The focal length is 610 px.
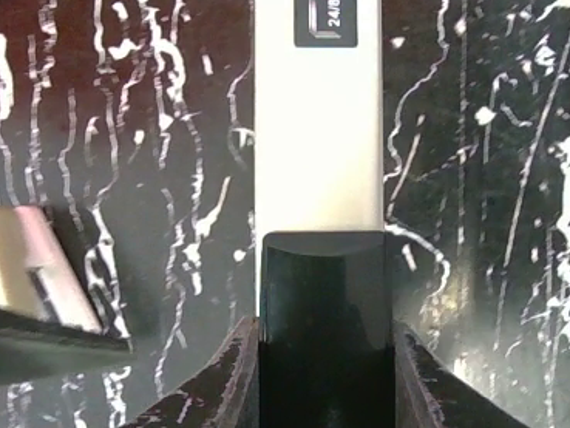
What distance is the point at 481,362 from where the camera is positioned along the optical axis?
0.777 ft

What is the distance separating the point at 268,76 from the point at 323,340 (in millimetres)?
53

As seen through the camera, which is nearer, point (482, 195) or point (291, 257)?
point (291, 257)

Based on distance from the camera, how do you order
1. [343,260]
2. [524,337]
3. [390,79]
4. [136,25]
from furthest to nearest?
1. [136,25]
2. [390,79]
3. [524,337]
4. [343,260]

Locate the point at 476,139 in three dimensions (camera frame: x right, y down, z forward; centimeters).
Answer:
(7.5, -2.9, 23.5)

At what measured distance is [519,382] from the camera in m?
0.229

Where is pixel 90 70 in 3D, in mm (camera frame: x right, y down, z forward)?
(-109, -81, 359)

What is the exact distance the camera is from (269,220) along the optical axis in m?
0.123

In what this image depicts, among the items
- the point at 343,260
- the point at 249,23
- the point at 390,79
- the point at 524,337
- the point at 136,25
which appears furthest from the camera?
the point at 136,25

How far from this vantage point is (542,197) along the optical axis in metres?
0.222

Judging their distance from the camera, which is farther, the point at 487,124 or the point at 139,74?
the point at 139,74

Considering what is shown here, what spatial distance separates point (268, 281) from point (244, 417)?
2.9 centimetres

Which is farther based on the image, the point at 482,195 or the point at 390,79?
the point at 390,79

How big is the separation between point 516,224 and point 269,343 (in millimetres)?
140

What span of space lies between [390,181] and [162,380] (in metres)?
0.178

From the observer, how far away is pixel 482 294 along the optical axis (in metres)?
0.236

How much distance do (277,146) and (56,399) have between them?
33.9cm

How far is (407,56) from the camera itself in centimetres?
25.0

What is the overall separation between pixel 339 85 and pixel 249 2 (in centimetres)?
19.1

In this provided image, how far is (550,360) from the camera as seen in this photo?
222 mm

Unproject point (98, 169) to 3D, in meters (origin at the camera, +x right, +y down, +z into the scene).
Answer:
(-0.106, -0.025, 0.361)

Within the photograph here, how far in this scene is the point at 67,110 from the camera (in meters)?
0.372

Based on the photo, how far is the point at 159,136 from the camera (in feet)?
1.087
